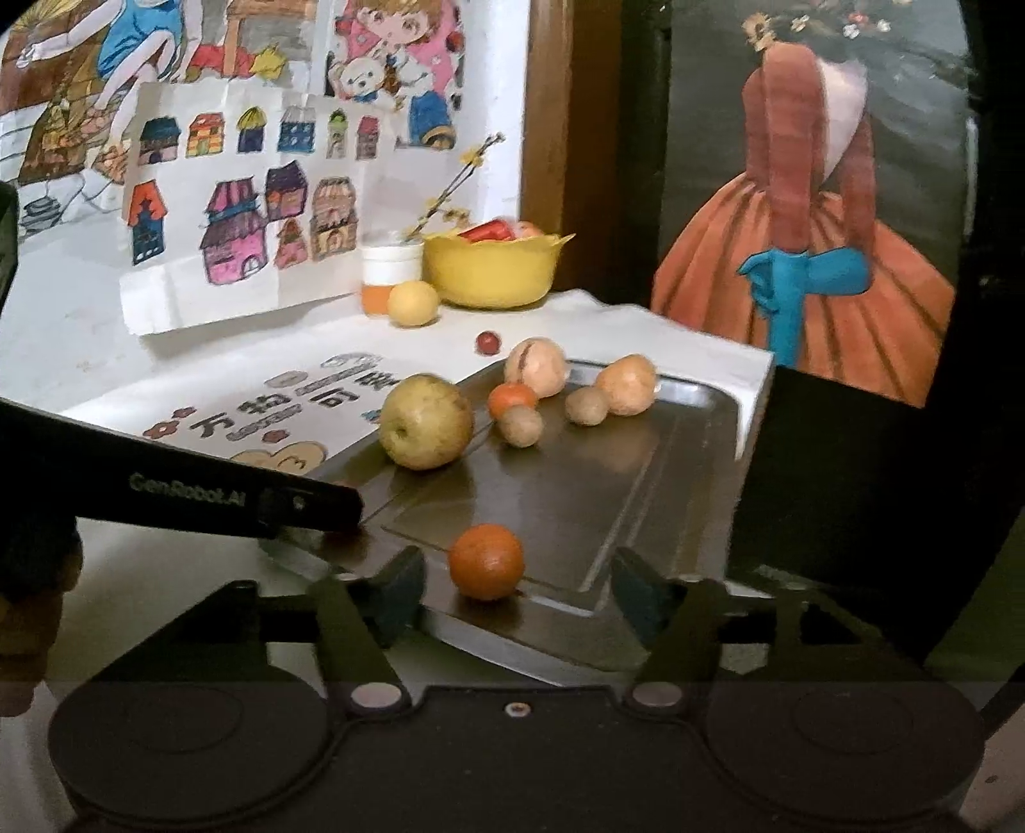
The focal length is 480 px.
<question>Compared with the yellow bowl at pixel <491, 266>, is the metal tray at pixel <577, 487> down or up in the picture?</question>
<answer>down</answer>
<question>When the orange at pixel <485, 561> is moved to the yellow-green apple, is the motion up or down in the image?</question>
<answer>up</answer>
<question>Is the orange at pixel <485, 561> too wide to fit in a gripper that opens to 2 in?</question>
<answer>no</answer>
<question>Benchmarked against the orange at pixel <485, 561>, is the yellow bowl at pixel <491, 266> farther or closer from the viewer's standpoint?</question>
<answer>farther</answer>
